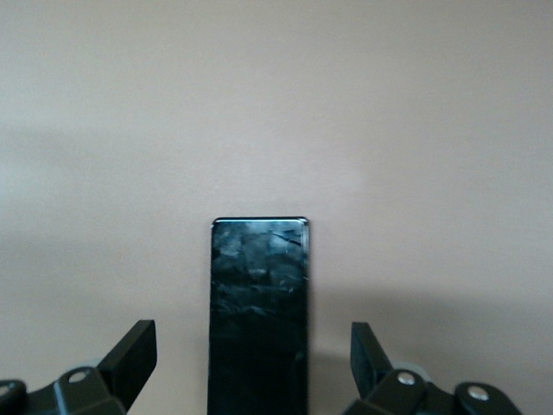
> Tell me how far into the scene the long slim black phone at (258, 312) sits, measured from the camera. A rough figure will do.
I'd say 235 millimeters.
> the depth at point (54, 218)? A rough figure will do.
Roughly 279 millimeters from the viewpoint.
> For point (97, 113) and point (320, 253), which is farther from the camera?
My answer is point (97, 113).
